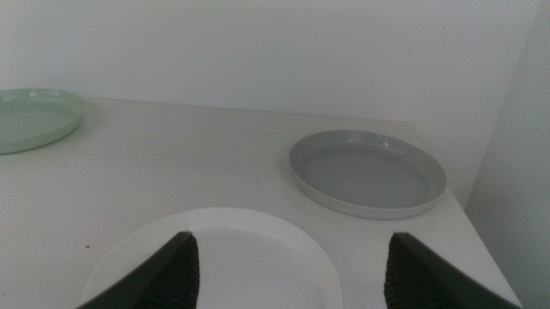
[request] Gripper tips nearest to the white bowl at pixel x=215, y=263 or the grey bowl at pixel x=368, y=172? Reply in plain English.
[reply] The white bowl, it's closer.
